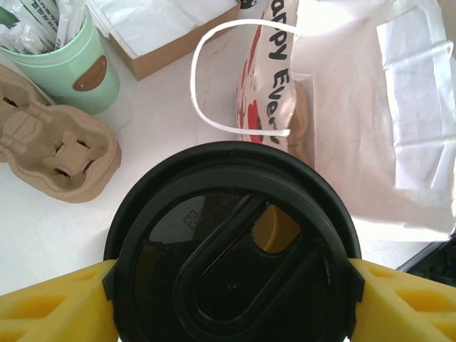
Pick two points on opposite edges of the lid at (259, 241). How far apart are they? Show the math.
True size ≈ 8.3 cm
Opposite edges: (107, 242), (357, 241)
Apparent size = √((357 − 107)² + (242 − 241)²) = 250 px
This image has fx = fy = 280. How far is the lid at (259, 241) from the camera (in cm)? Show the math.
Depth = focal length × true size / apparent size = 280 × 8.3 / 250 = 9.3 cm
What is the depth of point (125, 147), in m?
0.435
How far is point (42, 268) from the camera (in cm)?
38.4
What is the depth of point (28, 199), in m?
0.398
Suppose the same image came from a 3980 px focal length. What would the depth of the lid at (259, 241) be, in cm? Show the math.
Depth = focal length × true size / apparent size = 3980 × 8.3 / 250 = 132.1 cm
